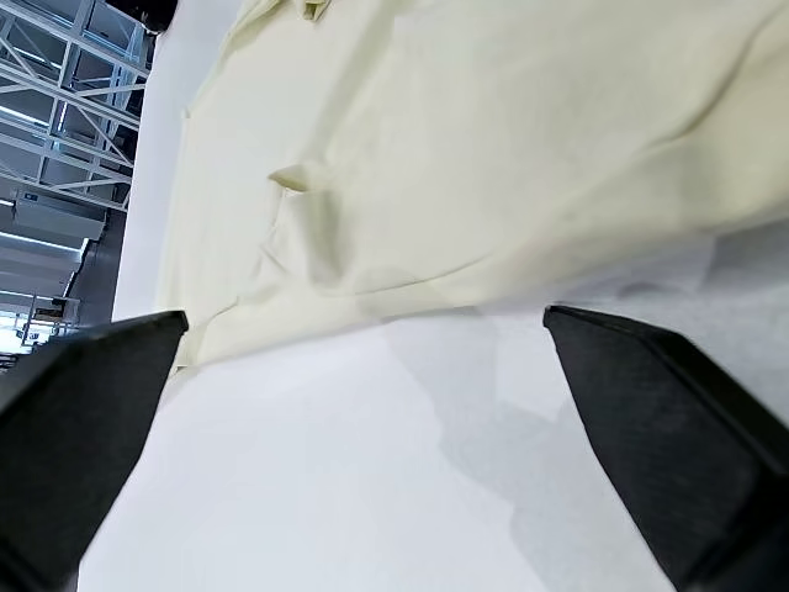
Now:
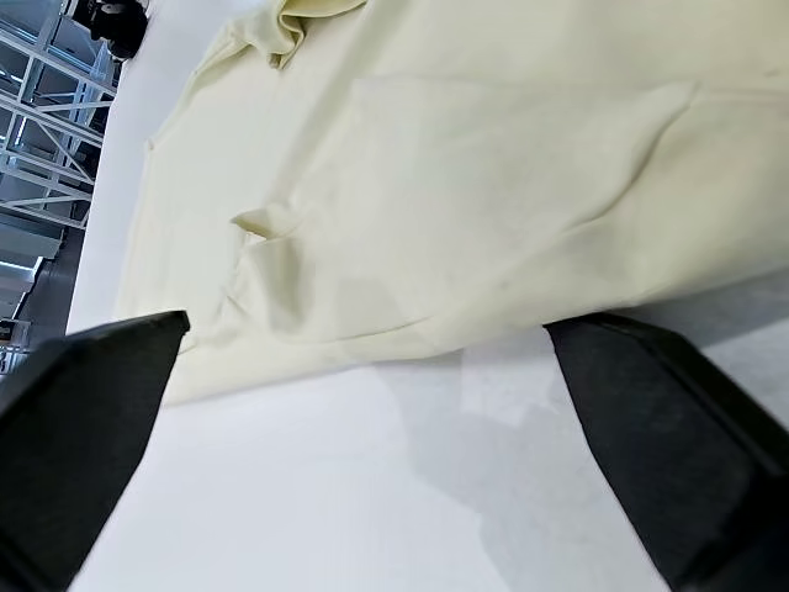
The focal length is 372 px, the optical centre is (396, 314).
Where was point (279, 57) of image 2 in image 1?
[313, 7]
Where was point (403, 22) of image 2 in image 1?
out of view
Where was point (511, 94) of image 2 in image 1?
out of view
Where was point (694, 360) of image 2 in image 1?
on the gripper
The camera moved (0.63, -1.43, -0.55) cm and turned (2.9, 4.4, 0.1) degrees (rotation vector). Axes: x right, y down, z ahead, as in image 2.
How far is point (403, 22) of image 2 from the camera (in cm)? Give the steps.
Match in image 1: out of view, so can't triangulate
Estimated depth ≈ 14.3 cm
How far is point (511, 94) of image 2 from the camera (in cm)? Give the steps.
Match in image 1: out of view, so can't triangulate
Estimated depth ≈ 9.3 cm
